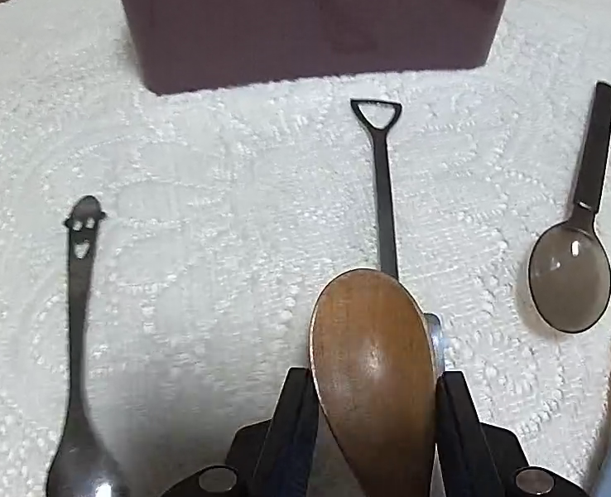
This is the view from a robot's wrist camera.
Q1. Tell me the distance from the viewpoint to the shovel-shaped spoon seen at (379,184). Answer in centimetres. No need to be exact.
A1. 19 cm.

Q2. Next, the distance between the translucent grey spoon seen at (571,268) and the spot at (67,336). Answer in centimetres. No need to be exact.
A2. 17 cm.

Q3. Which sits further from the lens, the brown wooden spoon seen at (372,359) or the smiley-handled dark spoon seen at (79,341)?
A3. The smiley-handled dark spoon.

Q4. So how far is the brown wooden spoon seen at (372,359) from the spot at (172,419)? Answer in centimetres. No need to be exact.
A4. 7 cm.

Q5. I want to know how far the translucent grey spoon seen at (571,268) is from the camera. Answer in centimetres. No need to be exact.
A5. 16 cm.

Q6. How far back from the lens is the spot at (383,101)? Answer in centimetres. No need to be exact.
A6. 22 cm.

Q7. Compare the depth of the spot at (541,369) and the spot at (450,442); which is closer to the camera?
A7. The spot at (450,442).

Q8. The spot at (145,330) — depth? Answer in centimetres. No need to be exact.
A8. 16 cm.

